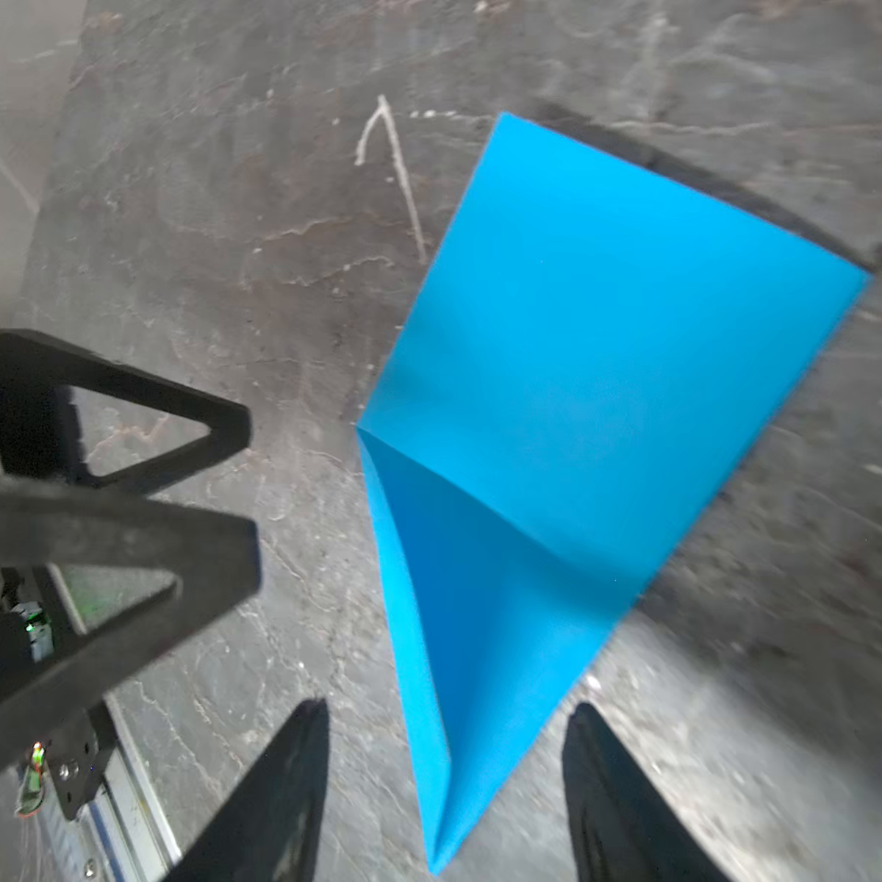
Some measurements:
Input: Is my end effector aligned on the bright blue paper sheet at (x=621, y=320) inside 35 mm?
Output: No
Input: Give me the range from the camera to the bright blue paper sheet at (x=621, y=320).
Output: 134 mm
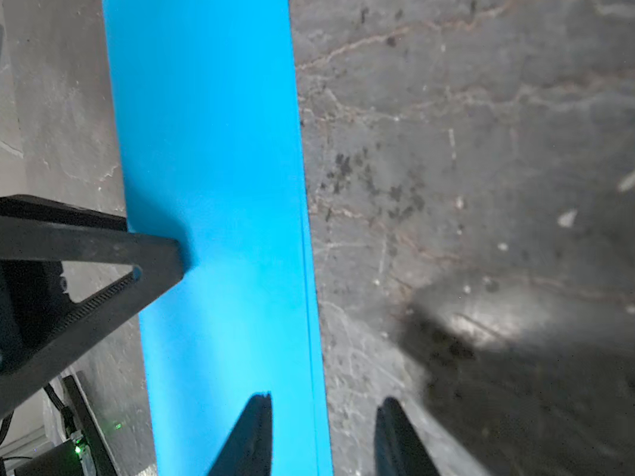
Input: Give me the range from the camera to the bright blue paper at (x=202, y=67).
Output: 141 mm
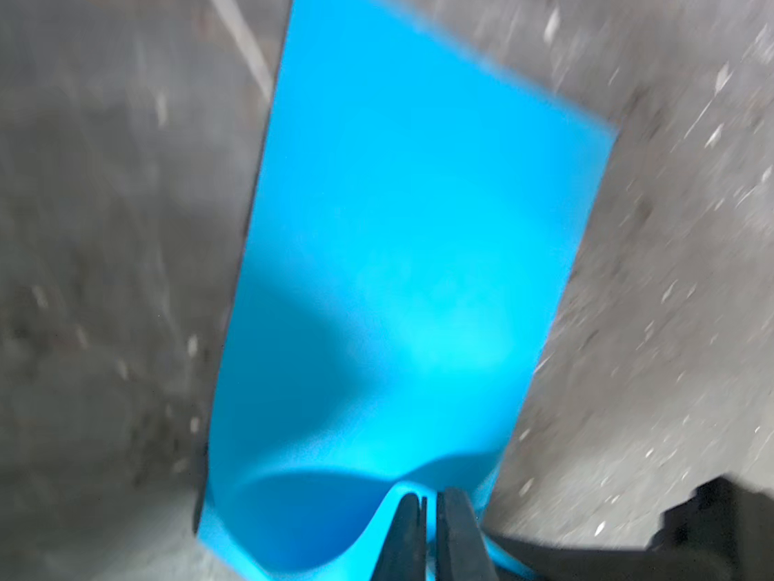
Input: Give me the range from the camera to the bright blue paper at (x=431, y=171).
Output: 103 mm
